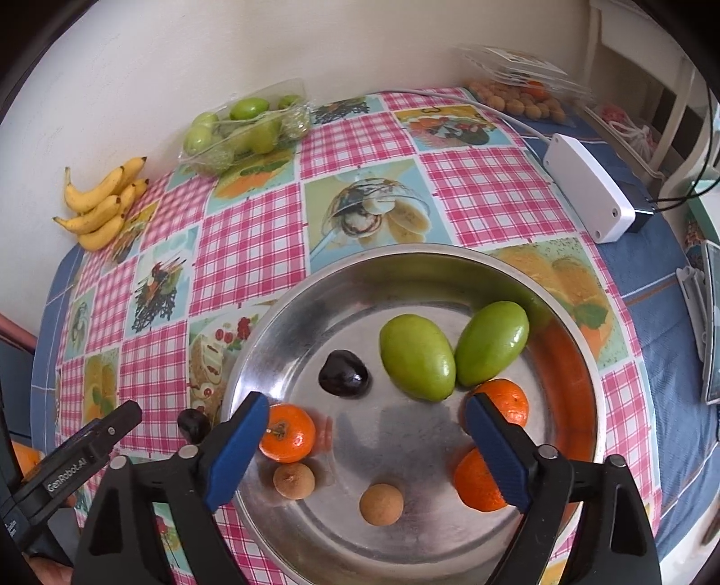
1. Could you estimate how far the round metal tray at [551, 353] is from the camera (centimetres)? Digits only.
15
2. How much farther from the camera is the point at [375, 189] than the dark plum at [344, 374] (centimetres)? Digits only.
8
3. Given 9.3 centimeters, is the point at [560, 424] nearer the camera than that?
no
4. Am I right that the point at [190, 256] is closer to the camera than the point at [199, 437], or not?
no
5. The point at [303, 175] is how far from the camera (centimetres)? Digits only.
26
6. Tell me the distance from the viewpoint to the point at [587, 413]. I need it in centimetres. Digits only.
12
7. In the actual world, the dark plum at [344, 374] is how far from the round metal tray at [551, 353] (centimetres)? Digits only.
13
